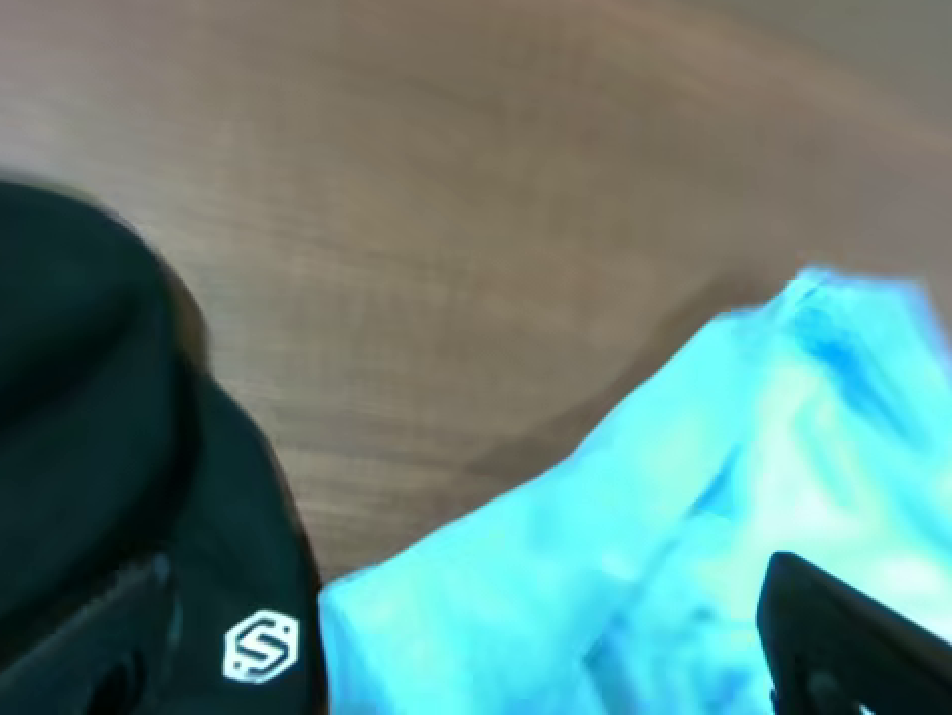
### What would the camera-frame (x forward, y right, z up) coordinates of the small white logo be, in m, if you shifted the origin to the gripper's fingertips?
[0.070, -0.053, -0.043]

